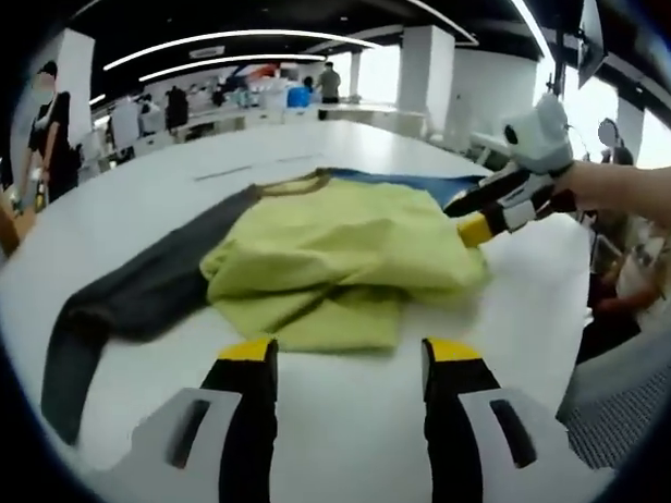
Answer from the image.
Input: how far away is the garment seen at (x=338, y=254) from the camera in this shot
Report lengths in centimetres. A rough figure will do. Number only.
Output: 18
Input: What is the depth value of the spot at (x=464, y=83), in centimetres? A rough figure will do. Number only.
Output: 306
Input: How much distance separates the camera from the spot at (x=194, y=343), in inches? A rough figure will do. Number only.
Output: 5
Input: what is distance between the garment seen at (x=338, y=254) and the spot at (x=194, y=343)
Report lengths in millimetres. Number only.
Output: 129
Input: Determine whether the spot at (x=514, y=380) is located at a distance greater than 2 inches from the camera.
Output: Yes
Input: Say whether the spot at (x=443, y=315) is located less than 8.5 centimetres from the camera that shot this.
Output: No
